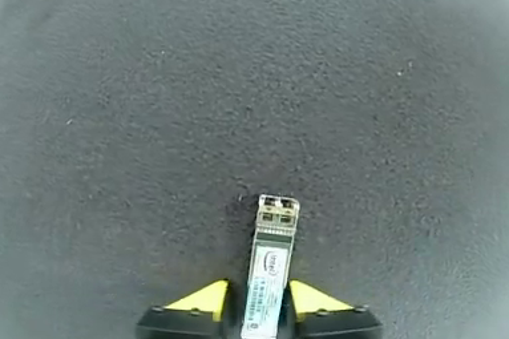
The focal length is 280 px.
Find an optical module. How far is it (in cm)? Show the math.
Pixel: (267, 275)
Edges: (250, 266), (289, 271)
Size in pixels = √((289 − 250)² + (271 − 266)²) = 39 px
Physical size ≈ 1.4 cm
Depth = focal length × physical size / size in pixels = 280 × 1.4 / 39 = 10.1 cm
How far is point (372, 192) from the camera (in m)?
0.103
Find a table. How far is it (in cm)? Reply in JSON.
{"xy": [219, 52], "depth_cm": 10.3}
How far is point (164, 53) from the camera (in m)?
0.103
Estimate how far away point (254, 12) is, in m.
0.104
